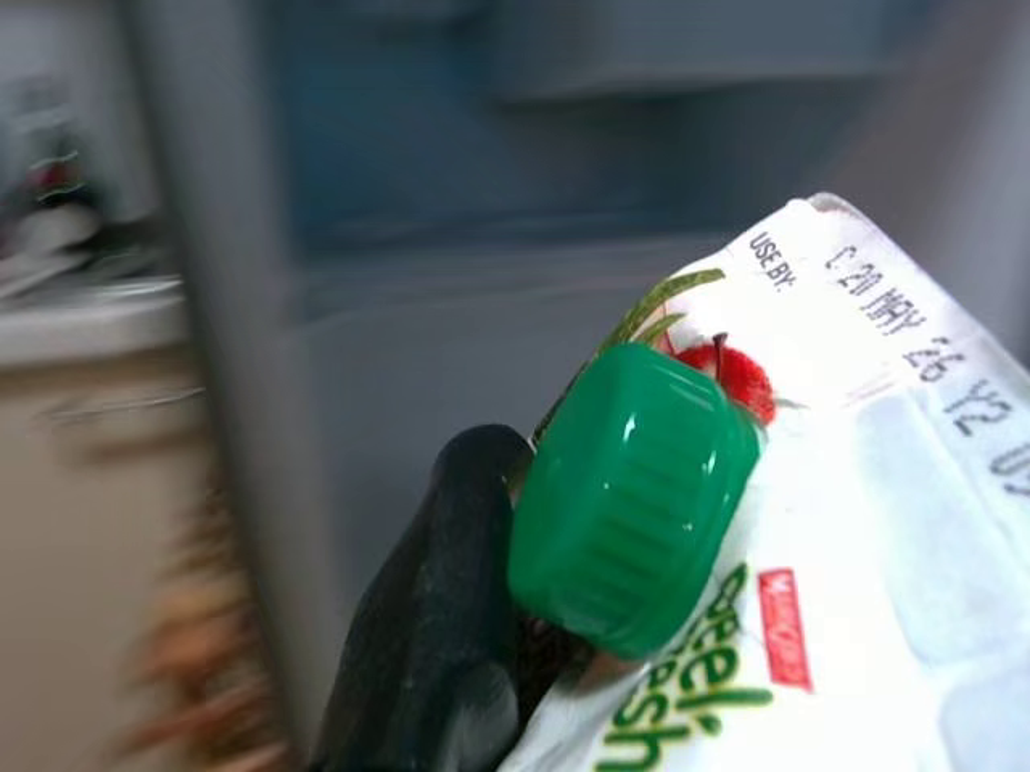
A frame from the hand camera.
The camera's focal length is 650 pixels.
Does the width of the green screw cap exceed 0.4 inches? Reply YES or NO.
YES
